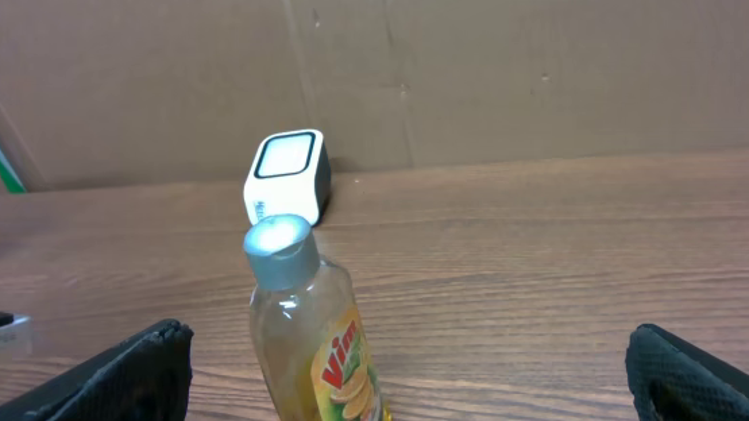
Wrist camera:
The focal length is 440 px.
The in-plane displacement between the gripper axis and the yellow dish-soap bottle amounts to 0.05 m left and 0.09 m down.
